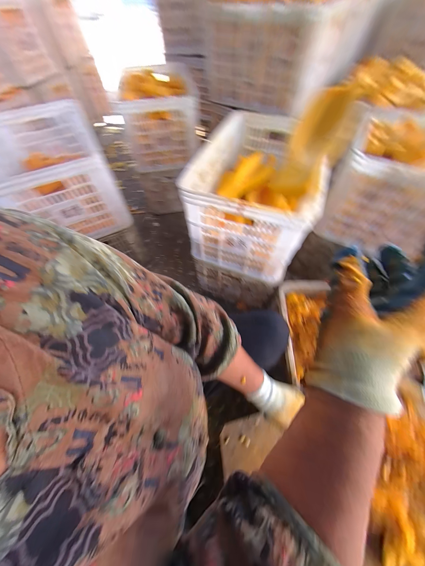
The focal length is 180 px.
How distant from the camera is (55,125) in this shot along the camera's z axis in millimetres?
770

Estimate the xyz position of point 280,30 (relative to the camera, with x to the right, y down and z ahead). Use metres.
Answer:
(0.220, -0.818, 0.598)

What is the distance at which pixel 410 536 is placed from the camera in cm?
33.5

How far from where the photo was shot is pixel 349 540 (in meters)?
0.117

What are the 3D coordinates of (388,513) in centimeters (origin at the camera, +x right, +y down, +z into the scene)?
(33.2, 43.6, 35.0)

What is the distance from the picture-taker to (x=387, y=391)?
128 millimetres

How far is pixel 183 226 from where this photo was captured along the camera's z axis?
3.858ft

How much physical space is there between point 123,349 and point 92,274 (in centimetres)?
7.6

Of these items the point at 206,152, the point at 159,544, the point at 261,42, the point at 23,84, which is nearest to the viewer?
the point at 159,544

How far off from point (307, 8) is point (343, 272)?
91.1cm

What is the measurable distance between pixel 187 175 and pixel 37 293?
1.641 feet

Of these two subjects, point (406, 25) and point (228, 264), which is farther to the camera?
point (406, 25)

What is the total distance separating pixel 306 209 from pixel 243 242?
18.9 centimetres

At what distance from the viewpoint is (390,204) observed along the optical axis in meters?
0.551

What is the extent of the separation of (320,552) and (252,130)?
3.258ft

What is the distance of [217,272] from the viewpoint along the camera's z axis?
0.755 metres

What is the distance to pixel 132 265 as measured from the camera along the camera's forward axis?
22.5 cm

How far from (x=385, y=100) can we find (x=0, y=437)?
1272mm

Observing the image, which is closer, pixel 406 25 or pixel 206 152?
pixel 206 152

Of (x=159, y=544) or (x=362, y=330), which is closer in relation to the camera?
(x=362, y=330)

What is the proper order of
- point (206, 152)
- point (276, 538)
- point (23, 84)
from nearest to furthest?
point (276, 538) → point (206, 152) → point (23, 84)

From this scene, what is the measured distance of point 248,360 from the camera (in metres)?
0.377

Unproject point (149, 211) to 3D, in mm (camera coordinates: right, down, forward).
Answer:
(-426, -489, 1259)
